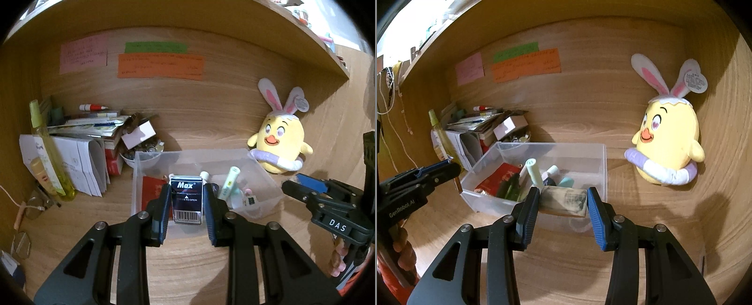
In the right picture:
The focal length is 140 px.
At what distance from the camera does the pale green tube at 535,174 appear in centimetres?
about 20.5 cm

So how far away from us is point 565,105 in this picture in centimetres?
about 35.8 cm

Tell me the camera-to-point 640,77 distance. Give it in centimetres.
about 26.4 cm

